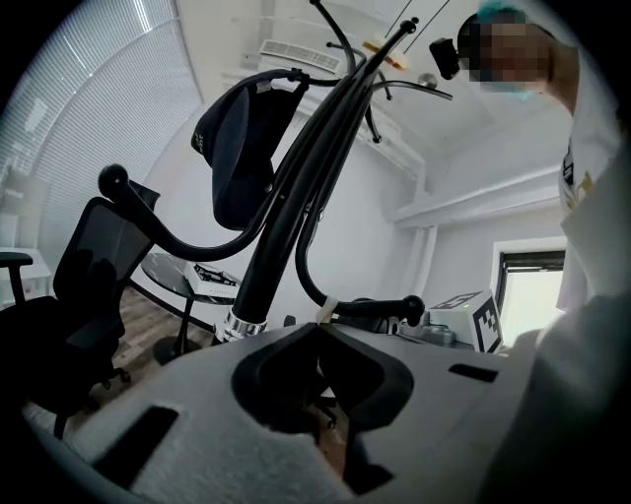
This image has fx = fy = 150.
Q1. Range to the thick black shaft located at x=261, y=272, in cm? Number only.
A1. 11.6

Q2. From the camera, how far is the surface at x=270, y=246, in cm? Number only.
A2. 11.8

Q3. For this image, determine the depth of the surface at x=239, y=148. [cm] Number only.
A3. 9.3

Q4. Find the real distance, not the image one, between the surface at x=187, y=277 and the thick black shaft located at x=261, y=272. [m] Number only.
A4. 0.923

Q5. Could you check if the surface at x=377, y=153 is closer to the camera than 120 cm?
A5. no

